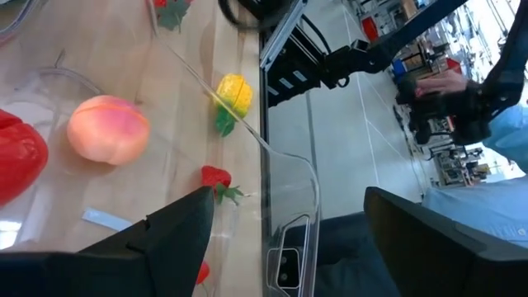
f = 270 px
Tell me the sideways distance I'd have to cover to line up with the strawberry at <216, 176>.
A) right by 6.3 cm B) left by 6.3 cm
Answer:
B
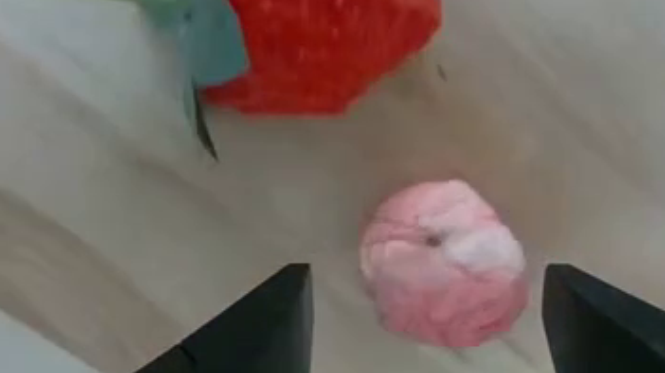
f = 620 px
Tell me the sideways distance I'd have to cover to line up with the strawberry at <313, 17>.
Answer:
left by 1.9 cm
